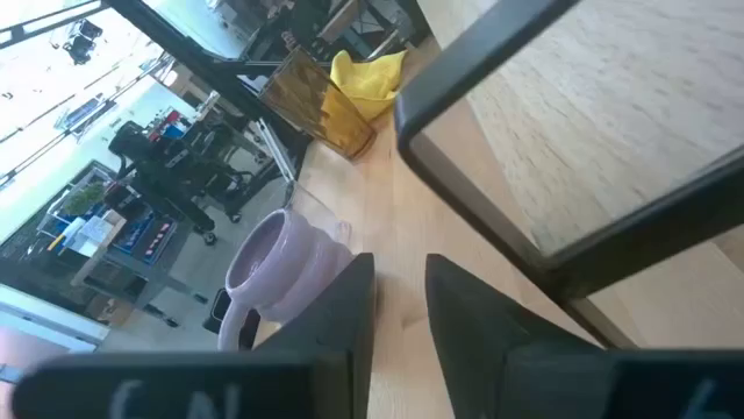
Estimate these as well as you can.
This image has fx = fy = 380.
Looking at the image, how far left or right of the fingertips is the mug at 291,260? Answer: 2.9 inches to the left.
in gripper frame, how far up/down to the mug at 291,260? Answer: 3.1 inches down.
